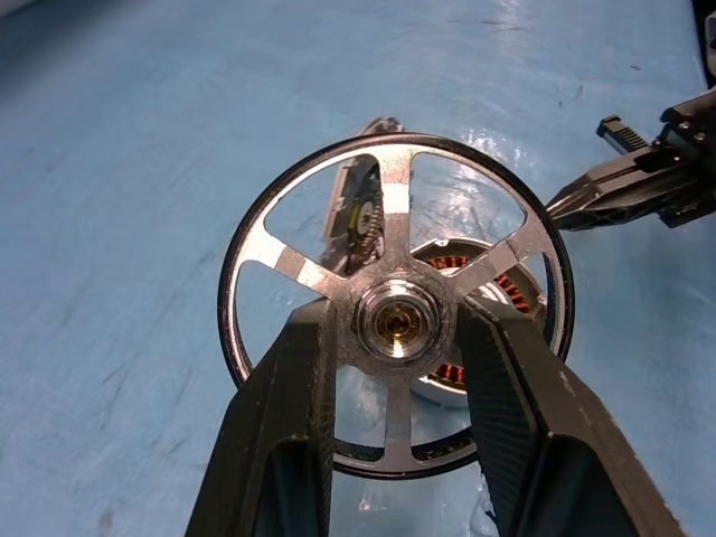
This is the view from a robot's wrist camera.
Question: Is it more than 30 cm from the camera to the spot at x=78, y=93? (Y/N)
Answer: Y.

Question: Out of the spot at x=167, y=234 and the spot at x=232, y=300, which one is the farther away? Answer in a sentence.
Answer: The spot at x=167, y=234 is the more distant one.

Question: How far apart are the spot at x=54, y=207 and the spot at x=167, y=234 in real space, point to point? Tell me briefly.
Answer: Close to 8.7 cm.

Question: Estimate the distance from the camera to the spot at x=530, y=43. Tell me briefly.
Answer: 39.7 cm or so.

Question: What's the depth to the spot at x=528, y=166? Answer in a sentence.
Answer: The spot at x=528, y=166 sits about 32.2 cm away.

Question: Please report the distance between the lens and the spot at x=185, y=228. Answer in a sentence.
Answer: That's 30.0 cm.

